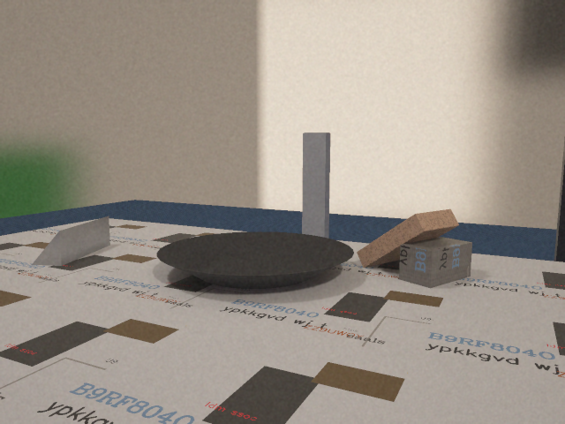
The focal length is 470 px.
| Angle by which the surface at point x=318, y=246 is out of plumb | 61 deg |
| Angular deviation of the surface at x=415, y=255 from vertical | 0 deg |
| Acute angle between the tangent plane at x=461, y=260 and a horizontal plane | 90 deg |
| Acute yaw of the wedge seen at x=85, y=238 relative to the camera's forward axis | 7 deg |
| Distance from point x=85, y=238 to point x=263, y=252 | 213mm |
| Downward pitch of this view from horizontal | 8 deg |
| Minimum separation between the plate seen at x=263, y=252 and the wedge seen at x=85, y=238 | 115mm |
